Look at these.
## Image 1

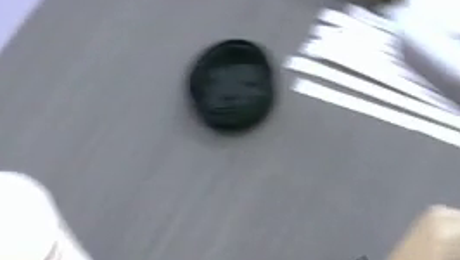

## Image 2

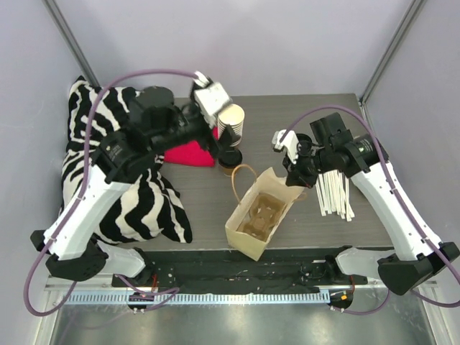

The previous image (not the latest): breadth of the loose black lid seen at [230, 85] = 86 millimetres
